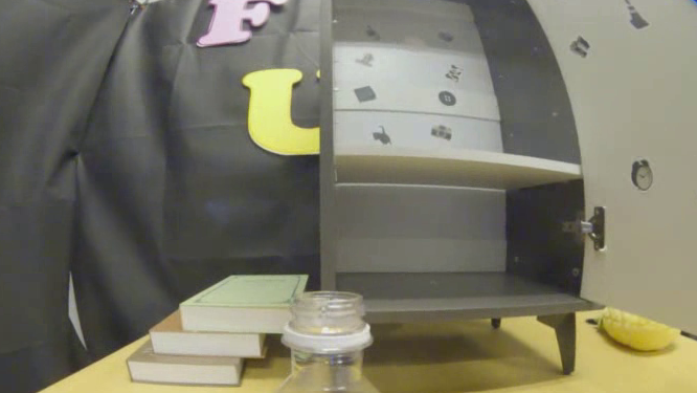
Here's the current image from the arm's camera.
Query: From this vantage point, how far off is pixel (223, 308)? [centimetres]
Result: 42.4 cm
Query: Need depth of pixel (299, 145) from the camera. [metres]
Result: 0.855 m
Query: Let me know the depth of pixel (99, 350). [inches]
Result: 26.7 in
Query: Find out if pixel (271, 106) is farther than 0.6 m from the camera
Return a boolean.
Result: true
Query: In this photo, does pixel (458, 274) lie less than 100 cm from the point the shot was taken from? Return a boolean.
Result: true
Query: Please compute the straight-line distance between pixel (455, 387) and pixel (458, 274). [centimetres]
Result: 27.3 cm
